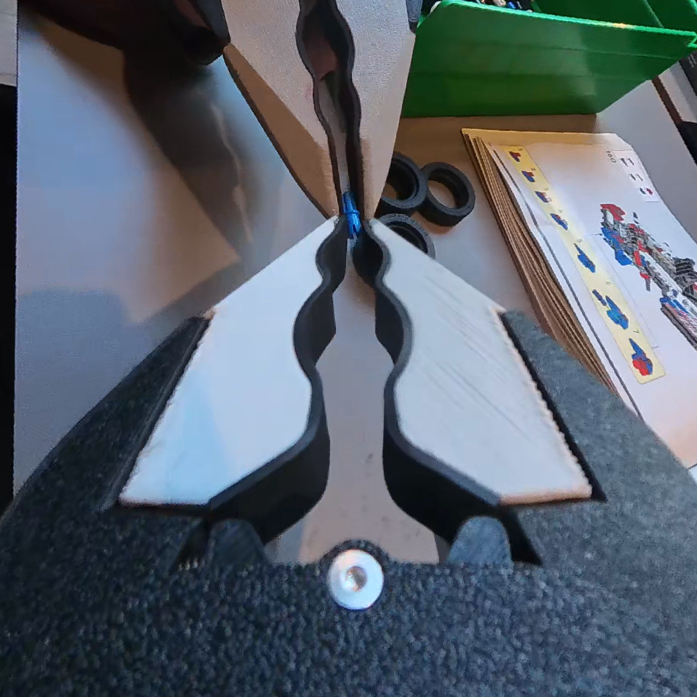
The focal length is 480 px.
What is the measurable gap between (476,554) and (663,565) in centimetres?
2.2

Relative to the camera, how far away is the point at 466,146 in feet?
1.104

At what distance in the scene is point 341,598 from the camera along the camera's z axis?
0.056 m

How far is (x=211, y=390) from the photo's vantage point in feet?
0.269

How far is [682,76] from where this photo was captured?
517mm

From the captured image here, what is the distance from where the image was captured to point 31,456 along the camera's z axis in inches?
7.66

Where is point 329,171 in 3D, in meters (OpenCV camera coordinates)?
(-0.006, -0.056, 0.142)

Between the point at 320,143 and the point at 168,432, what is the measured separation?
100mm

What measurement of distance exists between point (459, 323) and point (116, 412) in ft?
0.204

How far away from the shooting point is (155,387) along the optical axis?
0.082 metres

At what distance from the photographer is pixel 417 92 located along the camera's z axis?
290 millimetres

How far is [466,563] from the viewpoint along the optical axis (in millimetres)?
61

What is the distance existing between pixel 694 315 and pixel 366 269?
307mm

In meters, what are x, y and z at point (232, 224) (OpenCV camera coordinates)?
(-0.061, -0.068, 0.250)

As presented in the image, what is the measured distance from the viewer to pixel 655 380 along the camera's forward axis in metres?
0.293

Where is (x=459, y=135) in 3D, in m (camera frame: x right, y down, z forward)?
(0.084, -0.162, 0.339)
